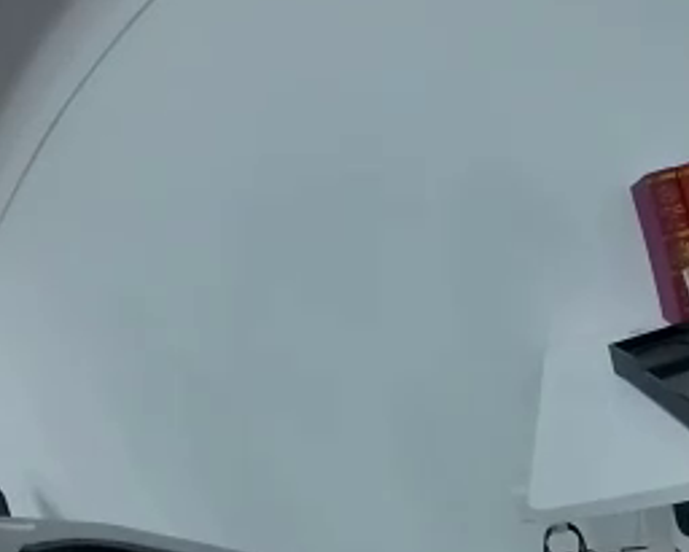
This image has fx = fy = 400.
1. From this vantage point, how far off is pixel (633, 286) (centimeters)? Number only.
69.6
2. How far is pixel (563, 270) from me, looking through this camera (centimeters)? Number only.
76.2
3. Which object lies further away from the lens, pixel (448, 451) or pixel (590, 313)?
pixel (448, 451)
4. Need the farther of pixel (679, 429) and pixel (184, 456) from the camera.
pixel (184, 456)
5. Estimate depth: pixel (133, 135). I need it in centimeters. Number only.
127.9
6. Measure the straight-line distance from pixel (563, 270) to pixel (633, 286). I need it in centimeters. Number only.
14.6
